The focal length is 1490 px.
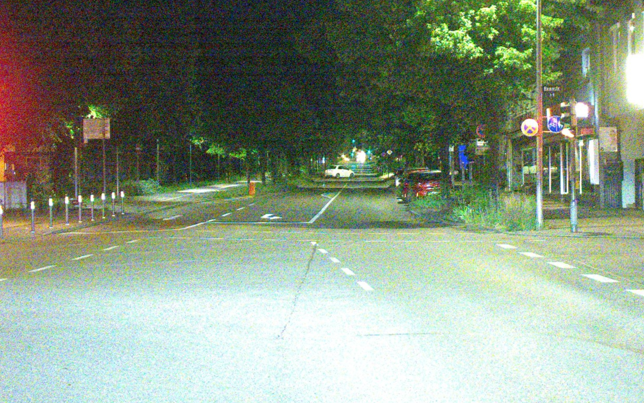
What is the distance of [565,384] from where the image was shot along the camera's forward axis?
10.7 metres

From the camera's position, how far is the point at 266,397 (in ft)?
32.3

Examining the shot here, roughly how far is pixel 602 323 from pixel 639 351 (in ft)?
7.96

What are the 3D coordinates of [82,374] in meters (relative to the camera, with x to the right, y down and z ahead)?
(-1.75, 1.26, 10.95)

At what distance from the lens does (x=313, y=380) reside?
34.8 ft

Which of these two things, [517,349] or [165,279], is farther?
[165,279]

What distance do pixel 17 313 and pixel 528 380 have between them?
6.38 meters

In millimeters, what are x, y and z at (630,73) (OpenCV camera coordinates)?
(10282, -4229, 49703)

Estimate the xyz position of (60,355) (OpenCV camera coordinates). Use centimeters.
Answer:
(-210, 123, 1196)

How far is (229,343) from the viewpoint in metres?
12.9

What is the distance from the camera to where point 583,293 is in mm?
18694

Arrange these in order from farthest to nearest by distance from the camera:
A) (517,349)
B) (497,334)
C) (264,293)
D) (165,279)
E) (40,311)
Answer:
1. (165,279)
2. (264,293)
3. (40,311)
4. (497,334)
5. (517,349)

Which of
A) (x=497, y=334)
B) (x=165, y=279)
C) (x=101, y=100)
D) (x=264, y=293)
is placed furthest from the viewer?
(x=101, y=100)

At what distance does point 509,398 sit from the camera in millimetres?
10001

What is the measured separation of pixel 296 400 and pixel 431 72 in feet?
102

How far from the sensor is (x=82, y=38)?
189 feet

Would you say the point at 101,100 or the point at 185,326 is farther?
the point at 101,100

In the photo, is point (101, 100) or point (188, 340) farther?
point (101, 100)

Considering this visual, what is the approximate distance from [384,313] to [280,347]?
3501 millimetres

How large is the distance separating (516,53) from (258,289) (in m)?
21.6

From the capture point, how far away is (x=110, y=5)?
57842 mm

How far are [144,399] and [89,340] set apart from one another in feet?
10.9

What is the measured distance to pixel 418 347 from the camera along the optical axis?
1267cm
